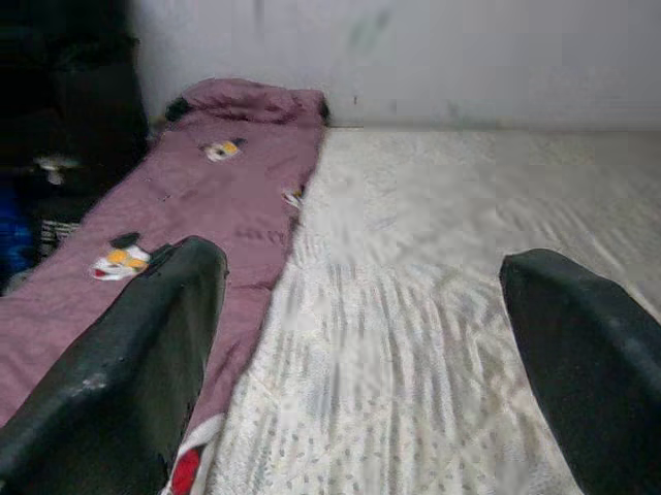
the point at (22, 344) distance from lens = 567 millimetres
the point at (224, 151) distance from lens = 1092 millimetres
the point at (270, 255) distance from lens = 742 millimetres
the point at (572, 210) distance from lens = 892 millimetres
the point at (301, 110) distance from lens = 1213 millimetres
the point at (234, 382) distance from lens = 531 millimetres
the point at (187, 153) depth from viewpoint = 1089 millimetres
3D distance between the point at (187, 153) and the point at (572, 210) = 918 millimetres
